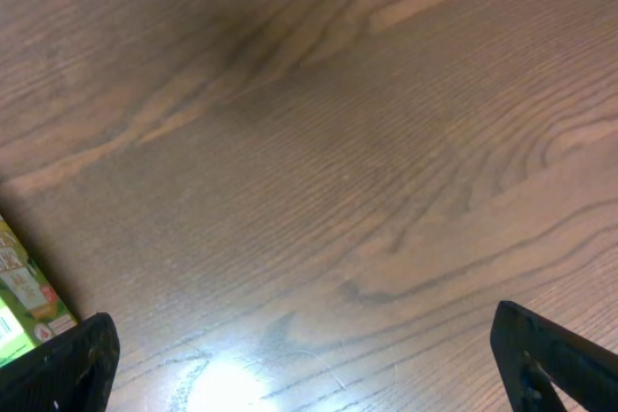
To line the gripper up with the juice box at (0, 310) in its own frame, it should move 19 centimetres to the left and 9 centimetres down.
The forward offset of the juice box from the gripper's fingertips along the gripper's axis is 11 centimetres.
